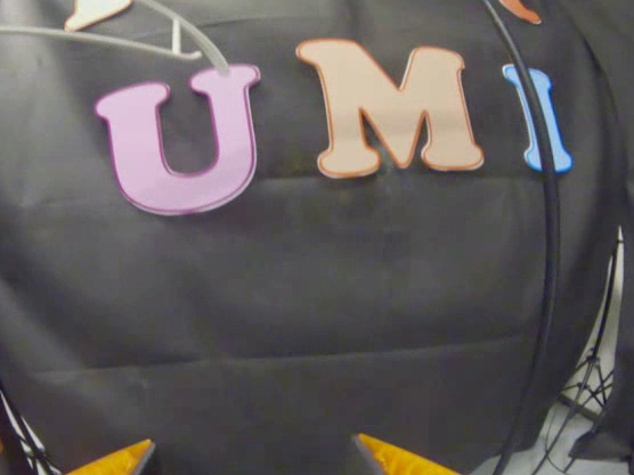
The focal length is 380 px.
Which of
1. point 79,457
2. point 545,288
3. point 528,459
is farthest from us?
point 528,459

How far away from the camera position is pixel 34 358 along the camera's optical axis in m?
0.518

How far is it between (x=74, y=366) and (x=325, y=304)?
50.9 centimetres

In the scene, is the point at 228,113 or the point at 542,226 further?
the point at 542,226

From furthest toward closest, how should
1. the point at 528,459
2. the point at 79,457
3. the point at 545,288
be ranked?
the point at 528,459, the point at 79,457, the point at 545,288

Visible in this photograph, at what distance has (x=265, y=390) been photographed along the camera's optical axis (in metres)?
0.642

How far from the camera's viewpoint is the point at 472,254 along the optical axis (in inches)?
27.24

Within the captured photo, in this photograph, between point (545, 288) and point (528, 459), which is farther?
point (528, 459)

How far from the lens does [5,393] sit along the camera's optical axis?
502 mm

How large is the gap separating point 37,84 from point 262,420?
37.19 inches

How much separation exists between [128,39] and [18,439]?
1.024 meters

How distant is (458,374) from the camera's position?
715 mm

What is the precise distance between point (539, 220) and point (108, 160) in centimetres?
88.7

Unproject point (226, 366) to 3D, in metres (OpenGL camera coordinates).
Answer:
(-0.166, -0.272, -0.629)

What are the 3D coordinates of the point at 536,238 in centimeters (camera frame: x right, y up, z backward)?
(48.9, 2.0, -71.0)

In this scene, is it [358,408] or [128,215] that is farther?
[358,408]

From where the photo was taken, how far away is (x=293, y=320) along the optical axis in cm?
65.2

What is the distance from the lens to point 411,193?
2.193 ft

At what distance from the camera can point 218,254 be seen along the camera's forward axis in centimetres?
63.1

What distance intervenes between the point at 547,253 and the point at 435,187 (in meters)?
0.349

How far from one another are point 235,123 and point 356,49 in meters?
0.289

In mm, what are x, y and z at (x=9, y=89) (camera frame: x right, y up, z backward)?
(-622, 416, -526)

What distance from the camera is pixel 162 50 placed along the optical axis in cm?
59.8
